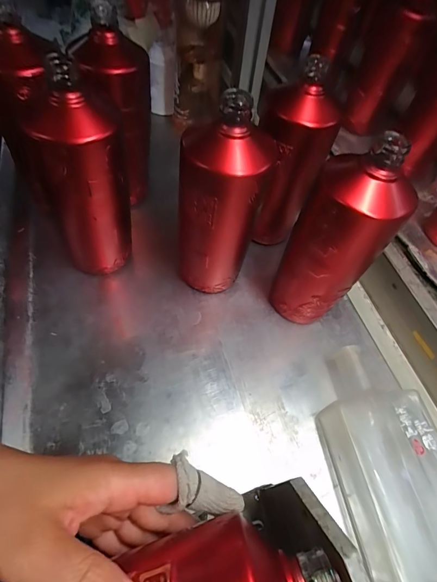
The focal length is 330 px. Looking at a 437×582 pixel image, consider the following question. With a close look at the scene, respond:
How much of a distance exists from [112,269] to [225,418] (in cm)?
21.7

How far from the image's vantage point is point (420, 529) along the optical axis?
25.8cm

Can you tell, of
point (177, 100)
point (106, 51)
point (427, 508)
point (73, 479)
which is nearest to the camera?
point (73, 479)

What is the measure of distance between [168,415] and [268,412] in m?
0.10

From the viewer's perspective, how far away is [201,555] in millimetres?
176

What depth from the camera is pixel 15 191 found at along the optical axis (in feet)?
1.43

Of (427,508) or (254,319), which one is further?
(254,319)

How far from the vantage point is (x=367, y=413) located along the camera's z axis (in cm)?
30.2

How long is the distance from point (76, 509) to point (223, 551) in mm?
81

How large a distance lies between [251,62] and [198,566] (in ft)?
2.27

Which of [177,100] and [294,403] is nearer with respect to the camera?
[294,403]

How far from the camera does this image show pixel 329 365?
382mm

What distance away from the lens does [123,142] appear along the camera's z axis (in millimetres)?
418

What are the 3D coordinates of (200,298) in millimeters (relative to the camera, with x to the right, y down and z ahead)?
(-22, 10, 409)

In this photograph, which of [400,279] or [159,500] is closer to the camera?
[159,500]

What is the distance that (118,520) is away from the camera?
210mm

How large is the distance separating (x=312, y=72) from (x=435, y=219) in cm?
28.5

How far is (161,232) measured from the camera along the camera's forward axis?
0.47 metres

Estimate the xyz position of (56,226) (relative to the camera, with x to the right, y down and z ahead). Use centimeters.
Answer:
(-20.2, -8.1, 41.7)

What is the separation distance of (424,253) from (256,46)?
0.44 m

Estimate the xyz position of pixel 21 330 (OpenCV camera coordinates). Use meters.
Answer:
(-0.209, 0.042, 0.353)

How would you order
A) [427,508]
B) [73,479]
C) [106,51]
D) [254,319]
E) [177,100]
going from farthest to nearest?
[177,100] → [254,319] → [106,51] → [427,508] → [73,479]

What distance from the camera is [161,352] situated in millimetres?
362
